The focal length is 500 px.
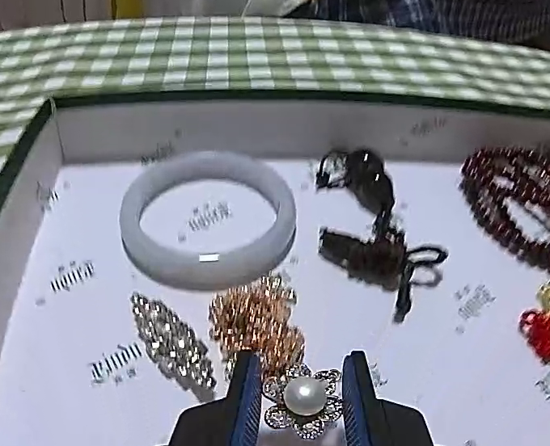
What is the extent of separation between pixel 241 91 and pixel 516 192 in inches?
5.24

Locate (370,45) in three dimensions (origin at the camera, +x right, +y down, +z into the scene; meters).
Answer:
(0.075, -0.145, 0.382)

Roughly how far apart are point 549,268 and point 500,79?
23.2 cm

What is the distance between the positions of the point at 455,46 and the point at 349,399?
390mm

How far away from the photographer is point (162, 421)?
0.447 ft

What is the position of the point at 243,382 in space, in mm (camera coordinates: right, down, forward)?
(-7, 35, 106)

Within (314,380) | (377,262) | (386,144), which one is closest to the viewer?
(314,380)

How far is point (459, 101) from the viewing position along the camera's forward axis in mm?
221

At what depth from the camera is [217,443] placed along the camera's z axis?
0.08m

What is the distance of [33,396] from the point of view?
0.14 metres

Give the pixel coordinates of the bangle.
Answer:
(208, 218)

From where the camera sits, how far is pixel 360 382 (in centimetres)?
10.3

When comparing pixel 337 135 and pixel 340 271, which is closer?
pixel 340 271

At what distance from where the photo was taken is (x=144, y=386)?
0.14 m

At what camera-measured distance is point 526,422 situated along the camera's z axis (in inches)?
5.44

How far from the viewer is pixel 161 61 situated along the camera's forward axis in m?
0.34

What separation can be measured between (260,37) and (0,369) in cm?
31.8

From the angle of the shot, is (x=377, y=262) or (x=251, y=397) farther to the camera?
(x=377, y=262)
